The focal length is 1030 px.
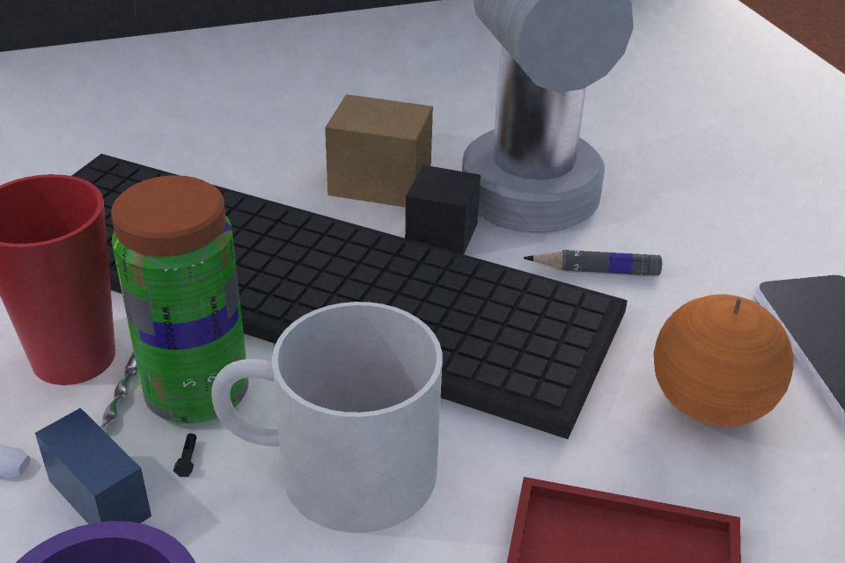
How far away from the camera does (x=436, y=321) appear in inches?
26.14

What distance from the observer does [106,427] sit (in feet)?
1.967

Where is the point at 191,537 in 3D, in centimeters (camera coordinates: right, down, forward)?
(-12.3, 13.6, 54.6)

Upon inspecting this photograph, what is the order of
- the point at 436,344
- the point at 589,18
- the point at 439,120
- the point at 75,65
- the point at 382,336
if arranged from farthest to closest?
the point at 75,65 → the point at 439,120 → the point at 589,18 → the point at 382,336 → the point at 436,344

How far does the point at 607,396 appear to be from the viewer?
2.092ft

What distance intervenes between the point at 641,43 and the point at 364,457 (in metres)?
0.669

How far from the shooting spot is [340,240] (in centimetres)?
73.1

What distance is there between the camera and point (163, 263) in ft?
1.749

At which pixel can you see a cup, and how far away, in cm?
(57,275), 57.5 cm

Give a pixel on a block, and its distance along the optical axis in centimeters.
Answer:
[443, 208], 72.7 centimeters

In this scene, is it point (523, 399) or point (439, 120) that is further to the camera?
point (439, 120)

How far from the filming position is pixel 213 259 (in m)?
0.544

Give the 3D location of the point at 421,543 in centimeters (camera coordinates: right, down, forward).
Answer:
(-0.1, 13.9, 54.6)

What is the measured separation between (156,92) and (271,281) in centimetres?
32.7

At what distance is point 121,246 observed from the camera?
21.35 inches

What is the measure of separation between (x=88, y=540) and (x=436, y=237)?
0.345 meters

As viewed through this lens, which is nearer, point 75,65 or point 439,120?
point 439,120

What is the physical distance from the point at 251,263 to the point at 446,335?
0.152 meters

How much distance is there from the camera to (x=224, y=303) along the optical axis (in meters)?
0.567
